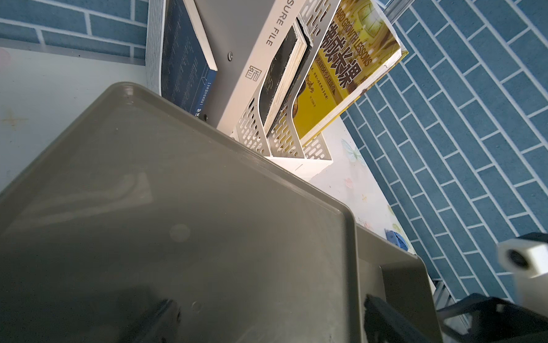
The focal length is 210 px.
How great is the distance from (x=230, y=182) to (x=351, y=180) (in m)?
0.55

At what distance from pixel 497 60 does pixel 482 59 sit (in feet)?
0.09

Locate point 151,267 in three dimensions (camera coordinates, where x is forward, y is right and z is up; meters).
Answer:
(0.095, -0.059, -0.043)

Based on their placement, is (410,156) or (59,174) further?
(410,156)

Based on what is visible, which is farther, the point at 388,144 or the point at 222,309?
the point at 388,144

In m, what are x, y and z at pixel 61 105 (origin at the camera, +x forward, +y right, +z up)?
(0.300, -0.309, 0.090)

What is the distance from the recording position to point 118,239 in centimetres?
9.3

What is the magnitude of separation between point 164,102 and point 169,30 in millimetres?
204

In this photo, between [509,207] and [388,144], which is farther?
[388,144]

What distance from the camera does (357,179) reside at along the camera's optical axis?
0.64 metres

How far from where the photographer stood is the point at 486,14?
515mm

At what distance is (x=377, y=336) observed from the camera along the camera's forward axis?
8.1 centimetres

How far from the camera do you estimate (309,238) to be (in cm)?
15.2

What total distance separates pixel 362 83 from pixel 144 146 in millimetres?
362

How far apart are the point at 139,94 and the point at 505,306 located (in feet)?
1.37

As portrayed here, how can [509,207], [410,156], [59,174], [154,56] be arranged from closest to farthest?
[59,174], [154,56], [509,207], [410,156]

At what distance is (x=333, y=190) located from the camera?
55.1cm

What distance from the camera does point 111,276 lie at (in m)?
0.09

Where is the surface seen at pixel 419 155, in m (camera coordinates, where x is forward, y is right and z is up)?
(0.643, 0.444, 0.043)

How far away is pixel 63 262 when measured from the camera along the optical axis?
0.08m

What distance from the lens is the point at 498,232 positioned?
21.10 inches

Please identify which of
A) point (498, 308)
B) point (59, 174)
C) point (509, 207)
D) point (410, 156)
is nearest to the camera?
point (59, 174)

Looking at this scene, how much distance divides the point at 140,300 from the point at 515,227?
2.575 feet
